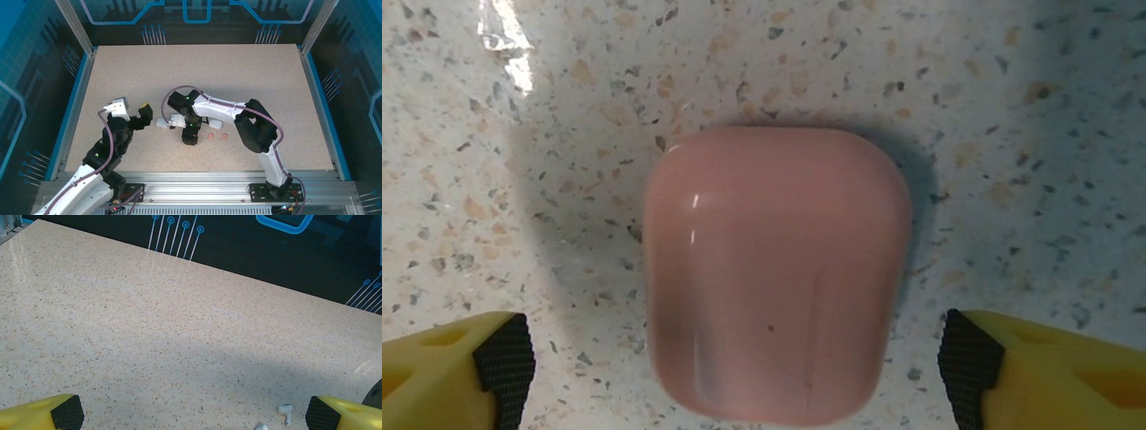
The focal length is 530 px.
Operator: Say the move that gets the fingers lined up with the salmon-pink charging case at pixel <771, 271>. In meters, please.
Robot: right 0.006 meters; up 0.017 meters
